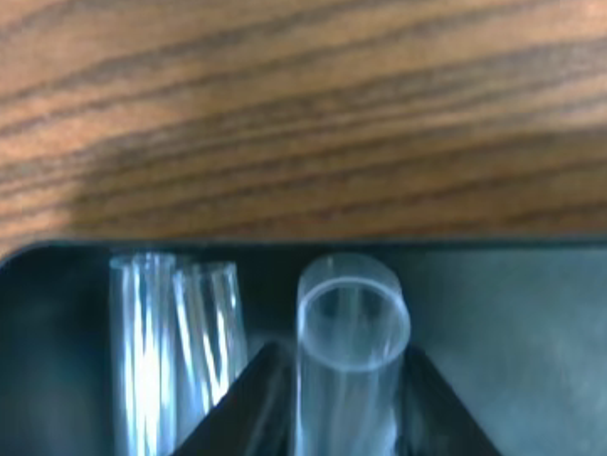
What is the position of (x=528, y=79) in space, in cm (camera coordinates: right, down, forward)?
(5.9, -3.9, 13.9)

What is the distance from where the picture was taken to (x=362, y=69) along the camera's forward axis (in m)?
0.146

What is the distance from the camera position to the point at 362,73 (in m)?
0.146

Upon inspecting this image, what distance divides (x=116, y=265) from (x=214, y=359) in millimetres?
36

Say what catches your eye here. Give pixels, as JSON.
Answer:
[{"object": "clear test tube", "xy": [348, 325]}]

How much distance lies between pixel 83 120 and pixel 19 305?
5.7 cm

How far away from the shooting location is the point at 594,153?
0.137 metres

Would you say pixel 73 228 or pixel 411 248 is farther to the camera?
pixel 73 228

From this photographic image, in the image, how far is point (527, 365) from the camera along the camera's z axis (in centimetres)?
14.5

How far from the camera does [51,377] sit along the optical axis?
0.467ft

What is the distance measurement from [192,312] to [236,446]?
0.241 ft

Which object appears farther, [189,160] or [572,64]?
[189,160]

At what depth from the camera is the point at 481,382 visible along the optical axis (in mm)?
148

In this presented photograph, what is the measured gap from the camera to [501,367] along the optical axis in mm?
146

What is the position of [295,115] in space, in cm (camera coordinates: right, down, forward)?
(-0.2, -3.1, 15.1)

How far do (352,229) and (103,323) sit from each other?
7.4 cm

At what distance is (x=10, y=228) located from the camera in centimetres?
17.0
